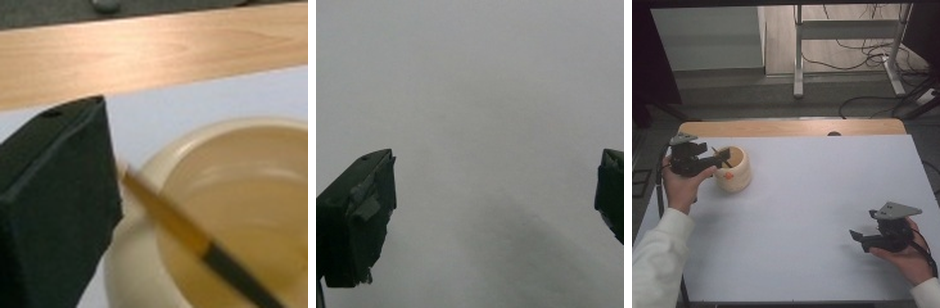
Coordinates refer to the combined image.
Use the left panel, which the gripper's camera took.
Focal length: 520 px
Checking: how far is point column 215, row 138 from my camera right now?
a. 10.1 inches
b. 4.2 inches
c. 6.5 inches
c
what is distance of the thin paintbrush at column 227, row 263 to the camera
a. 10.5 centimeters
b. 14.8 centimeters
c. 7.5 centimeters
b
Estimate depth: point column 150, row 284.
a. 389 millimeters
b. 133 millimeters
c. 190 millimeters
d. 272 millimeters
b
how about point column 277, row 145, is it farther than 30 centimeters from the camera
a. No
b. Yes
a
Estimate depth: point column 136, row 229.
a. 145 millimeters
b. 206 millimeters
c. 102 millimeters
a
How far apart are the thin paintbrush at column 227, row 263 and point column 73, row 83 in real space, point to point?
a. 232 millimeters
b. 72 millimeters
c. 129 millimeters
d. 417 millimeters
a
